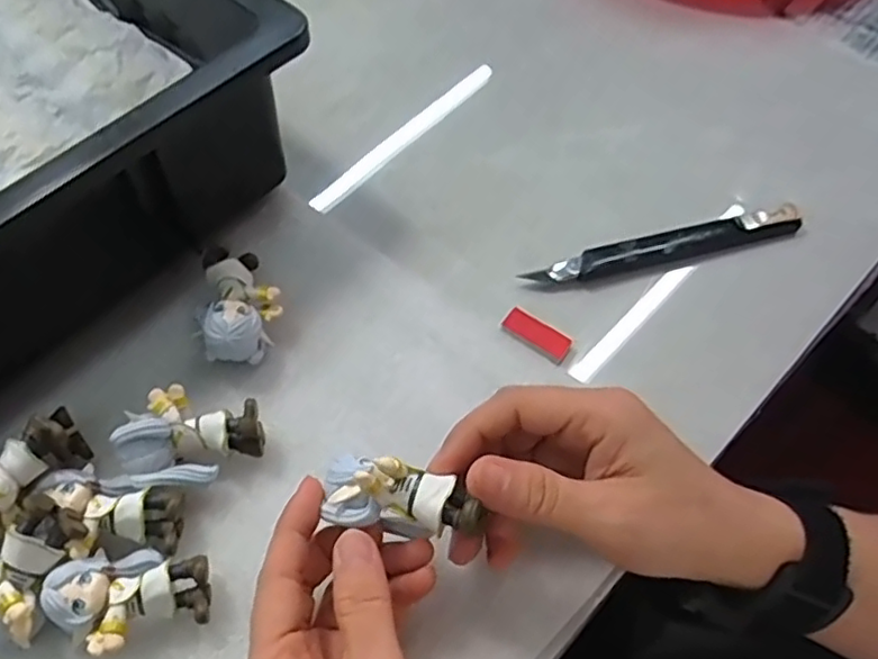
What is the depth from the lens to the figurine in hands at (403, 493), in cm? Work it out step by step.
Edges: (325, 486), (485, 512)
Actual size across the view ≈ 5.9 cm
Apparent size = √((485 − 325)² + (512 − 486)²) = 162 px
Focal length ≈ 690 px
Depth = focal length × actual size ÷ apparent size = 690 × 5.9 ÷ 162 = 25.1 cm
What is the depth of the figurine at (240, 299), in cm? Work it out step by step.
Edges: (244, 252), (243, 365)
Actual size across the view ≈ 5.5 cm
Apparent size = √((244 − 243)² + (365 − 252)²) = 113 px
Depth = focal length × actual size ÷ apparent size = 690 × 5.5 ÷ 113 = 33.6 cm
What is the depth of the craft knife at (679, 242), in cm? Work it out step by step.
Edges: (532, 285), (800, 214)
Actual size across the view ≈ 14.4 cm
Apparent size = √((800 − 532)² + (285 − 214)²) = 277 px
Depth = focal length × actual size ÷ apparent size = 690 × 14.4 ÷ 277 = 35.9 cm
